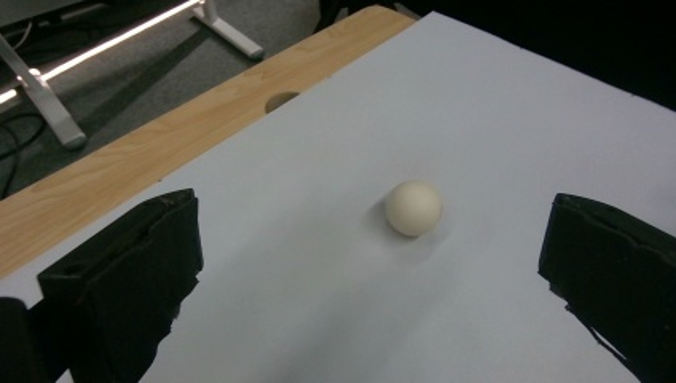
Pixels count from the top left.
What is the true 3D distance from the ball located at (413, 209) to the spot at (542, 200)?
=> about 0.125 m
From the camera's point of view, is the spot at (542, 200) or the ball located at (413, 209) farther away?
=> the spot at (542, 200)
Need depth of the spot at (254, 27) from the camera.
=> about 1.607 m
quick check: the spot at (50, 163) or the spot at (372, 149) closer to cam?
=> the spot at (372, 149)
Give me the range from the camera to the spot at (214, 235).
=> about 0.258 m
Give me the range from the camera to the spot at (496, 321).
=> about 0.224 m
